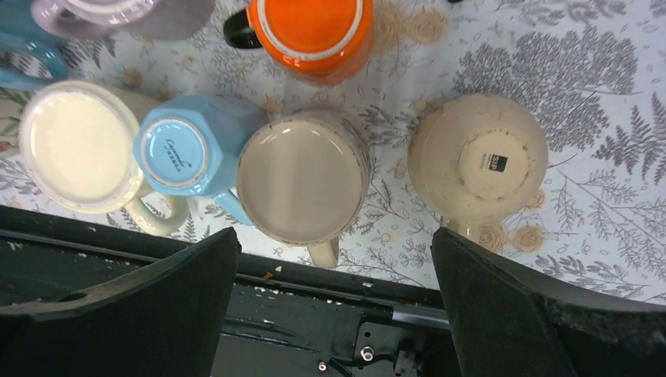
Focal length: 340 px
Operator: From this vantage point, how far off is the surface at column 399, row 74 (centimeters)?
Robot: Around 30.6 centimeters.
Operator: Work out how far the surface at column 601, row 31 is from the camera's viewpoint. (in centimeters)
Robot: I'd estimate 28.7 centimeters.
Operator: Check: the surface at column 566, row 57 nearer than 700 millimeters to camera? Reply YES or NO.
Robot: YES
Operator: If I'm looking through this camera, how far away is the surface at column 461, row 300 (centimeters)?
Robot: I'd say 11.5 centimeters.
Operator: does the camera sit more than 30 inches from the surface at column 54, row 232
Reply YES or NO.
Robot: NO
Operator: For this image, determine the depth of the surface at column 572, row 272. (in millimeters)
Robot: It's about 332 millimeters away.
